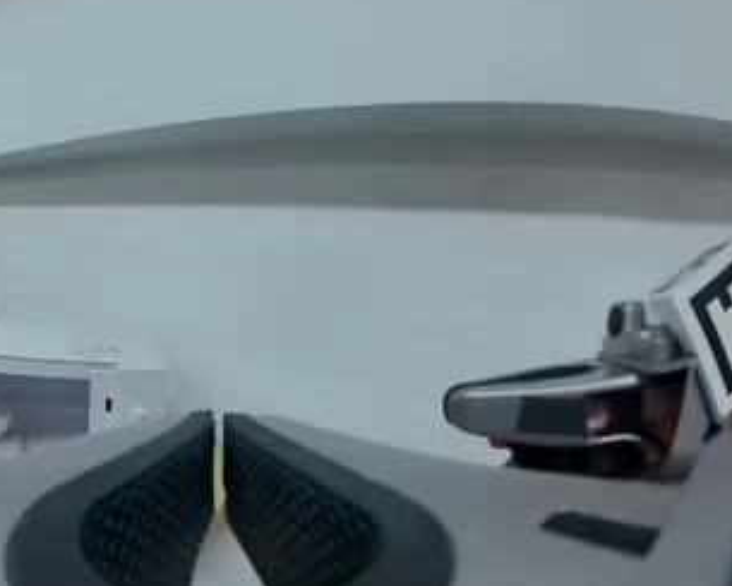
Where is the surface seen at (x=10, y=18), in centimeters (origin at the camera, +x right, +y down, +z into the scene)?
(-135.0, -113.9, 71.9)

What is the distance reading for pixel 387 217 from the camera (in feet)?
2.64

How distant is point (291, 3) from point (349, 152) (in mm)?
361

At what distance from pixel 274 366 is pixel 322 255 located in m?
0.28

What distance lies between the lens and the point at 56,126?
68.9 cm

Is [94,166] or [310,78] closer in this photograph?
[310,78]

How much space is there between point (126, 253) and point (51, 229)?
0.37 m

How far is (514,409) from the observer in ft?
0.67

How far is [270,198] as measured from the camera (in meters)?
0.82

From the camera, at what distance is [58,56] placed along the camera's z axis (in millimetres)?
692

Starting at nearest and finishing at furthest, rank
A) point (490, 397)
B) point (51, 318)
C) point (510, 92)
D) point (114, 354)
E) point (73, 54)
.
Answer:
point (490, 397) → point (114, 354) → point (510, 92) → point (73, 54) → point (51, 318)

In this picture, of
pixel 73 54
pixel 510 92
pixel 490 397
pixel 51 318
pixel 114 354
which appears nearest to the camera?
pixel 490 397

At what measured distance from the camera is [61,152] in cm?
76.4

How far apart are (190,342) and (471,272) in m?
0.67

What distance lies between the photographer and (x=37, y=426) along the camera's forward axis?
0.54 metres

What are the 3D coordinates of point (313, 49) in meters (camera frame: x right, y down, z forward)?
(-0.074, -0.486, 0.637)

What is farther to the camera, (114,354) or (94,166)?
(94,166)

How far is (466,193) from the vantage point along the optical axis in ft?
2.60

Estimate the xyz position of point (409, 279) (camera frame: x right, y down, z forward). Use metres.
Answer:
(0.091, -0.027, 0.803)

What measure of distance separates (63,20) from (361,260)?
124.6cm

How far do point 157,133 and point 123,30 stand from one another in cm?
37.1

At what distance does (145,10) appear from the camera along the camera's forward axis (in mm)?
664

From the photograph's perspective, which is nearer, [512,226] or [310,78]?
[310,78]
